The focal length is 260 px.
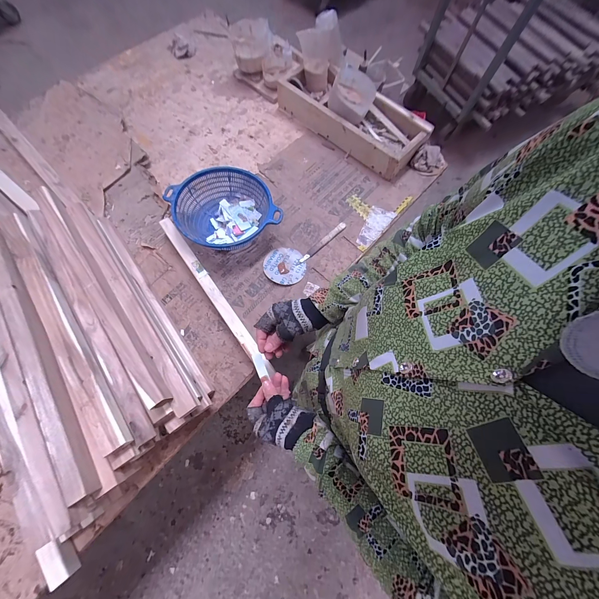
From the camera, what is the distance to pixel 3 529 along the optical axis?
1.681 feet

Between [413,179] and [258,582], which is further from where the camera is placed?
[258,582]

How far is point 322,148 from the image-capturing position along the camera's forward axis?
34.40 inches

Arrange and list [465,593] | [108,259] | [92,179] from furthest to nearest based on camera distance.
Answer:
[92,179], [108,259], [465,593]

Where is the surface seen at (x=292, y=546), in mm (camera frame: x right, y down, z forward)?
(-31, 1119, 1163)

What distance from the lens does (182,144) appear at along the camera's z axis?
885mm

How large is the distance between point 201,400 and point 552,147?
0.614 meters

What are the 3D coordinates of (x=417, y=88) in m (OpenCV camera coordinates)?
(0.871, -1.557, 1.894)

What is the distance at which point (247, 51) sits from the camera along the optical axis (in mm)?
946

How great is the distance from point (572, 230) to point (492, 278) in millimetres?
52

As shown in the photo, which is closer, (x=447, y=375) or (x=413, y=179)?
(x=447, y=375)

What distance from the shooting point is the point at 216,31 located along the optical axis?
3.747 ft

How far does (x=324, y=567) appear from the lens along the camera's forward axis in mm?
1144

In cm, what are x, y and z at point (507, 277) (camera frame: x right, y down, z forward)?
(15.7, -1.7, 19.4)

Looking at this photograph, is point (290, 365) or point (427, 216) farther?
point (290, 365)

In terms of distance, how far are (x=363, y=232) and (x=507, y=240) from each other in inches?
23.13

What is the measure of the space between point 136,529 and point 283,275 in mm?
1366

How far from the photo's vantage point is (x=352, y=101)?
78.6cm

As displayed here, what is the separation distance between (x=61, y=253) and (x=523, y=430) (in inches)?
30.49

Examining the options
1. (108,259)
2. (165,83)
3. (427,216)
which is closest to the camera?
(427,216)

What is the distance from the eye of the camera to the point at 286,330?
16.83 inches

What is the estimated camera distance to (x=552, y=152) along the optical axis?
0.620 ft

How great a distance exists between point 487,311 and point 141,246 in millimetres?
808
